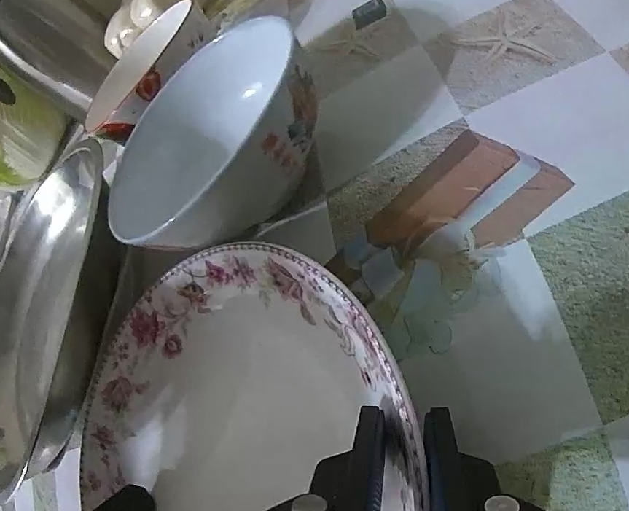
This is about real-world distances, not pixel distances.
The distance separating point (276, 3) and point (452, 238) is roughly 275 millimetres.
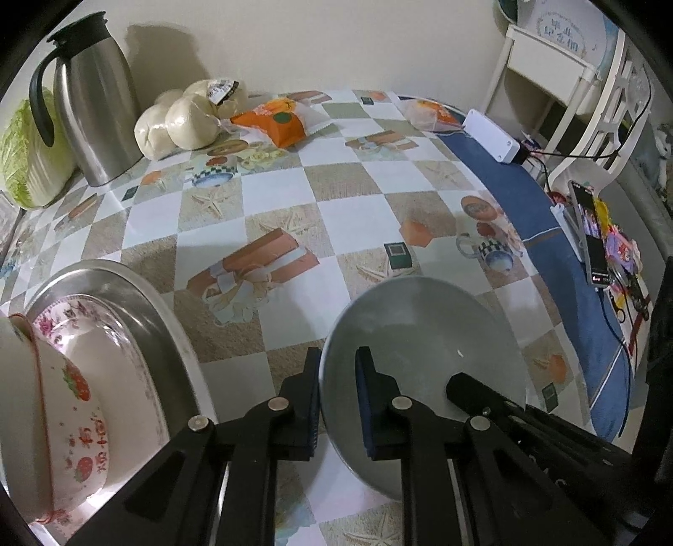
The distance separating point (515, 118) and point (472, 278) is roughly 677 millimetres.
